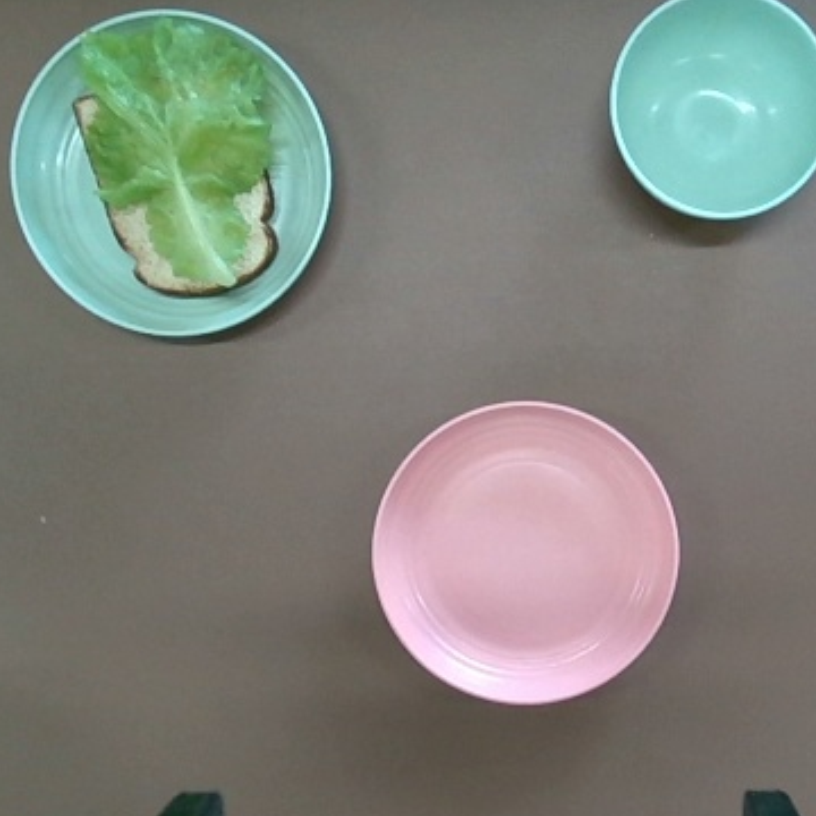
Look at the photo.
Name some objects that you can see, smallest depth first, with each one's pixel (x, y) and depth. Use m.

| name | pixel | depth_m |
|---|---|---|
| green lettuce leaf | [180, 130] | 0.533 |
| bread slice | [130, 227] | 0.547 |
| light green plate | [60, 211] | 0.558 |
| pink plate | [527, 551] | 0.590 |

